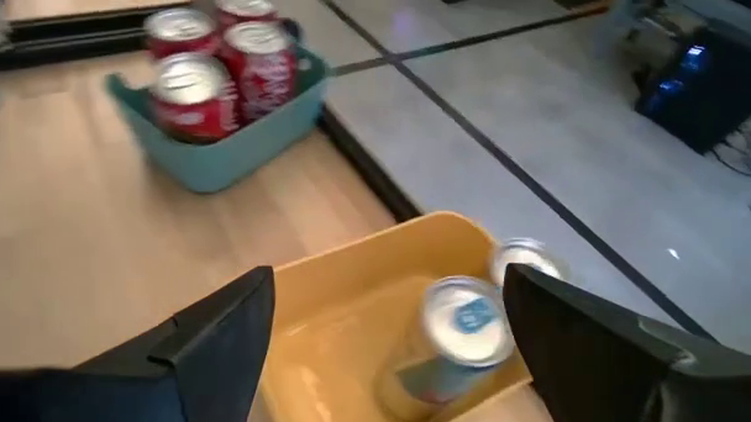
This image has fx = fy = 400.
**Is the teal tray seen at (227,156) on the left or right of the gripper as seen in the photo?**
From what I can see, left.

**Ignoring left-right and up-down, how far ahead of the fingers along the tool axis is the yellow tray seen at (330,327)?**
I'd say 7.6 inches.

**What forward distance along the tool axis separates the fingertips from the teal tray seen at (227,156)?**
Looks like 10.6 inches.

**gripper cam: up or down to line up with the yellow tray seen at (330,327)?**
Direction: down.

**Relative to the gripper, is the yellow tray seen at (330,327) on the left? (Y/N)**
Y

